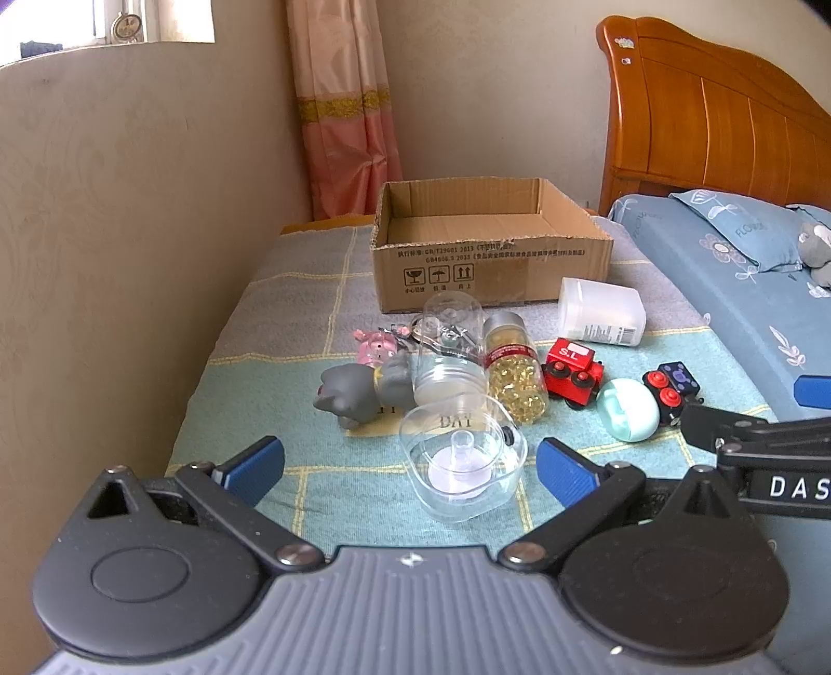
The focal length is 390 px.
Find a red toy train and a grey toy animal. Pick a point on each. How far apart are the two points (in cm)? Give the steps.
Red toy train: at (572, 373), depth ≈ 28.8 cm
Grey toy animal: at (353, 392), depth ≈ 27.7 cm
Offset in the image plane ≈ 17.0 cm
Depth offset = 28.8 − 27.7 = 1.1 cm
Total distance = √(offset in the image plane² + depth offset²) = √(17.0² + 1.1²) = 17.0 cm
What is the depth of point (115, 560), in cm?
4.5
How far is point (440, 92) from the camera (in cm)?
102.3
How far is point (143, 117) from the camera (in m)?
0.302
